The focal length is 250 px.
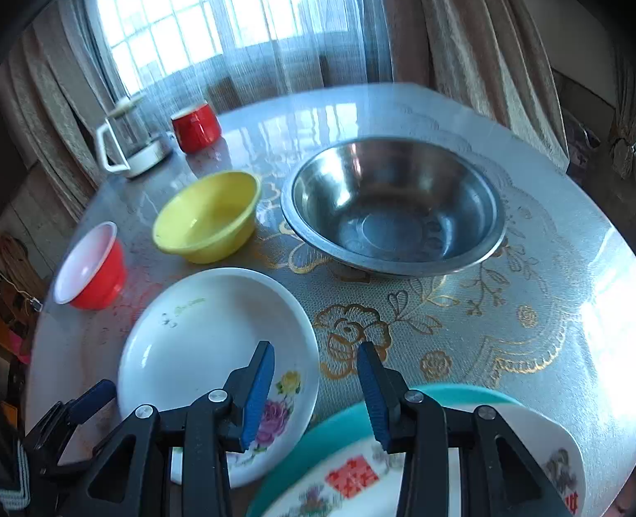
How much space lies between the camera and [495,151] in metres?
0.305

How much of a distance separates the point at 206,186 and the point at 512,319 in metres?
0.316

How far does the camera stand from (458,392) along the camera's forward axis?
11.1cm

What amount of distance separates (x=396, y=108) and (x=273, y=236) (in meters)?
0.409

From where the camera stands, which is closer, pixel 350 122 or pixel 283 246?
pixel 283 246

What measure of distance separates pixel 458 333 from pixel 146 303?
27.1 centimetres

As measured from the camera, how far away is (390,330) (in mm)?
160

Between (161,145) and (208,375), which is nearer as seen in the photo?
(208,375)

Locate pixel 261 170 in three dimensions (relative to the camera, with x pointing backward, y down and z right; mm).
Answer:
(-321, -119, -76)

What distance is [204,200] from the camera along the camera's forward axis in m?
0.257

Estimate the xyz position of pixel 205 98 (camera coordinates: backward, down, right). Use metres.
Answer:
(-0.748, -0.616, -0.416)

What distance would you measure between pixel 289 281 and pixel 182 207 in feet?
0.498

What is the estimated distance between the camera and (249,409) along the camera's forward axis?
0.219ft

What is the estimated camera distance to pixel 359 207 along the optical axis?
0.235 m

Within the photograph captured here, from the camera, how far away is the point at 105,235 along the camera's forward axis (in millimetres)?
228

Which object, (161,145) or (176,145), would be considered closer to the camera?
(161,145)

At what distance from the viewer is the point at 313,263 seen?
20.6cm

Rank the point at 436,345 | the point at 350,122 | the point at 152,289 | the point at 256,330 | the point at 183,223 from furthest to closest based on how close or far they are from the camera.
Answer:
the point at 350,122 > the point at 183,223 > the point at 152,289 > the point at 256,330 > the point at 436,345

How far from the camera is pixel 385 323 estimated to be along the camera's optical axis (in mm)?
164

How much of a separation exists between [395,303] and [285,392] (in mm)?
96

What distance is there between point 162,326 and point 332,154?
205 mm

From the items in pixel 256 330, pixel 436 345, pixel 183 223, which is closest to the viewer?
pixel 436 345

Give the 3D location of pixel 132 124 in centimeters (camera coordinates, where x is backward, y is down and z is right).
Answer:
(-37.1, -29.4, -38.7)
